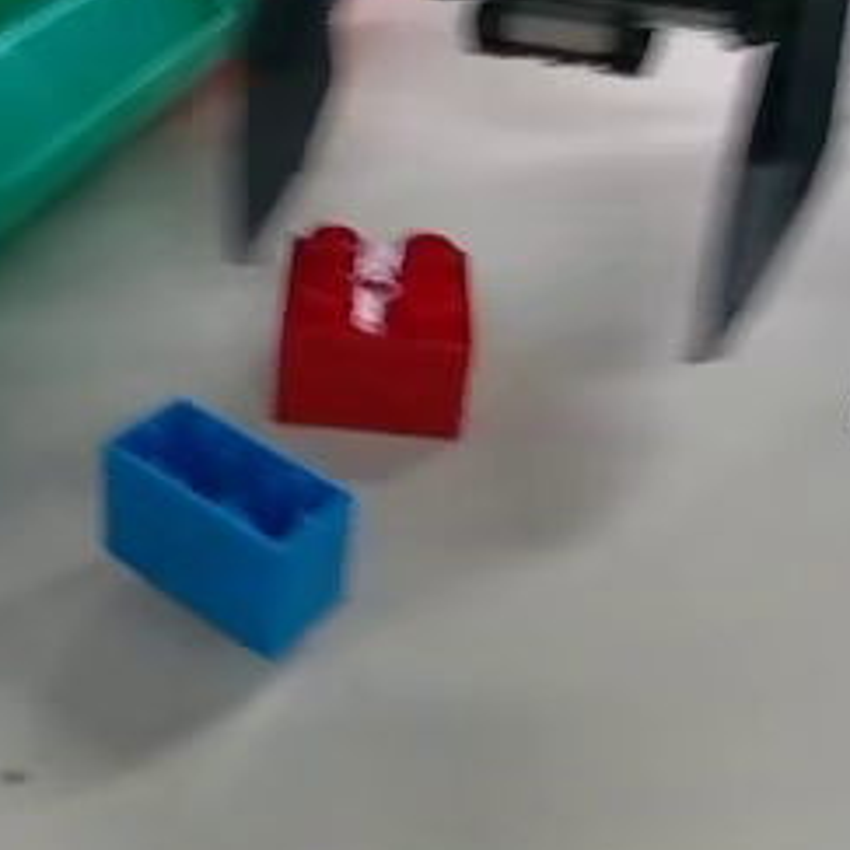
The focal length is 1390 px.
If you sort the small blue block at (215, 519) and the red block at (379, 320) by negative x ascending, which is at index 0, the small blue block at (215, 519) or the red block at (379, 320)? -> The red block
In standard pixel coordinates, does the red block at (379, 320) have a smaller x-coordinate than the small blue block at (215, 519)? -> No
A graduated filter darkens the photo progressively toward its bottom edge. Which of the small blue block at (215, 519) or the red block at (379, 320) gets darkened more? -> The small blue block
